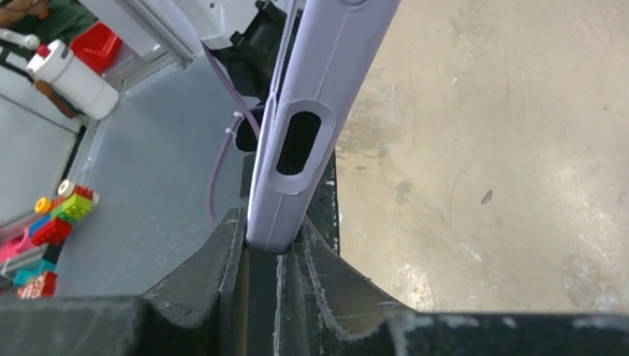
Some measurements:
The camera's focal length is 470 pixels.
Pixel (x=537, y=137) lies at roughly 16.0 inches from the camera.
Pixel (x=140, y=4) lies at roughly 30.1 inches from the camera.
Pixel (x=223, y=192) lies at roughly 23.1 inches from the camera.
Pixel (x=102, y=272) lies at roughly 25.2 inches from the camera.
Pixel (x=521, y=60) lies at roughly 18.1 inches from the camera.
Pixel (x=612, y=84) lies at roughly 15.7 inches from the camera.
